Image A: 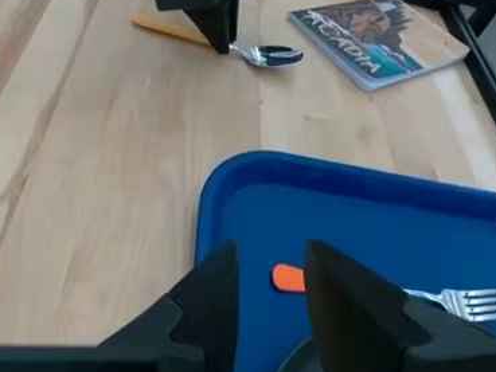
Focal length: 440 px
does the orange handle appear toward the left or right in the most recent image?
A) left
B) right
A) left

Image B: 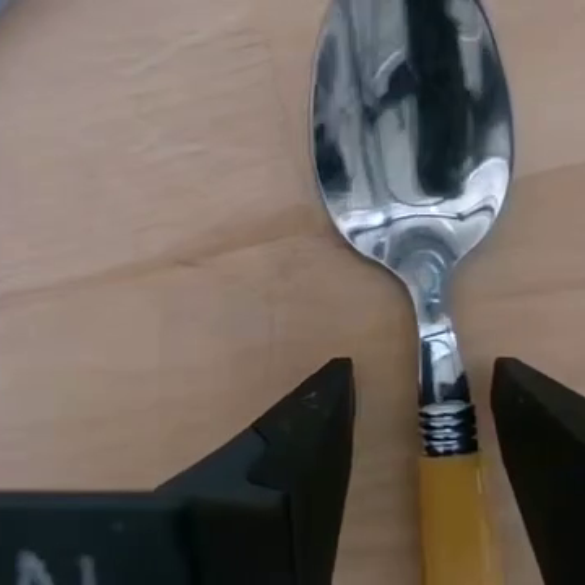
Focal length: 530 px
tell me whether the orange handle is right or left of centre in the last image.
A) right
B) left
A) right

